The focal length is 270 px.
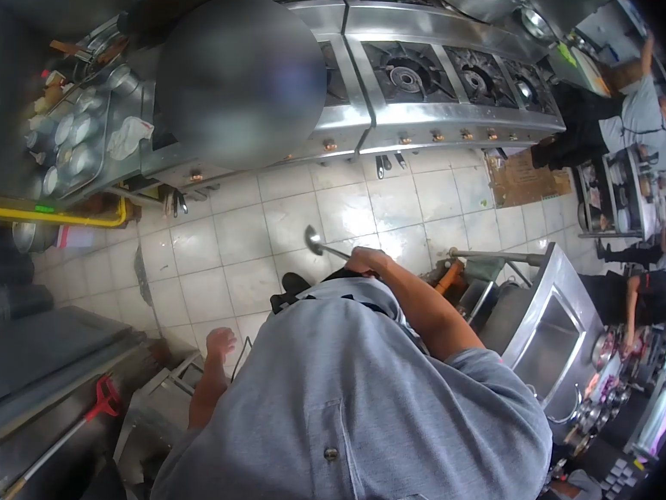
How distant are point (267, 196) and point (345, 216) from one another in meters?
0.45

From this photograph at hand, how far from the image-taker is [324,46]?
719 mm

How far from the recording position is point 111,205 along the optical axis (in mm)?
1067

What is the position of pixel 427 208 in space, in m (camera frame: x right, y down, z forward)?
(0.579, -0.251, 1.537)

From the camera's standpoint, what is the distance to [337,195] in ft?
4.89

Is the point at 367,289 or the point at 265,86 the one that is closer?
the point at 367,289

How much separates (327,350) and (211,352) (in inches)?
16.69

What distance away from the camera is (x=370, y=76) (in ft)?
2.46

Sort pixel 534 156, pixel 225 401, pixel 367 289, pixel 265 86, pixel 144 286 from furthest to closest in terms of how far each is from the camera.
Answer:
pixel 534 156 → pixel 144 286 → pixel 265 86 → pixel 367 289 → pixel 225 401

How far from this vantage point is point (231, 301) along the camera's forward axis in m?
1.42

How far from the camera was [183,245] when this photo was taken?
1404 millimetres

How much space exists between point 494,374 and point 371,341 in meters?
0.17

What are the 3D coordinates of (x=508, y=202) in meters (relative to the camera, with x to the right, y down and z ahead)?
(1.285, -0.339, 1.593)

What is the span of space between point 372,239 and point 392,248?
0.13 m

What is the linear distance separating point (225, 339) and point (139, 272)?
118.0 cm

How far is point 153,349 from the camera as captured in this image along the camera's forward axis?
1201mm

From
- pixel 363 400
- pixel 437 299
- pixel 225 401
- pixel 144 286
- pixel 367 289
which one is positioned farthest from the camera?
pixel 144 286

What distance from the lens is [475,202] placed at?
156.6 cm

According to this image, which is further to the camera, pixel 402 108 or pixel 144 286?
pixel 144 286

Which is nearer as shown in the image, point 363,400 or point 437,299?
point 363,400

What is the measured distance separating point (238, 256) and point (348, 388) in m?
1.32

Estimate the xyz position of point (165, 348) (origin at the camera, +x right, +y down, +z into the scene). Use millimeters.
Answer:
(-1007, 607, 1290)

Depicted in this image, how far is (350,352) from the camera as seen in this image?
310mm
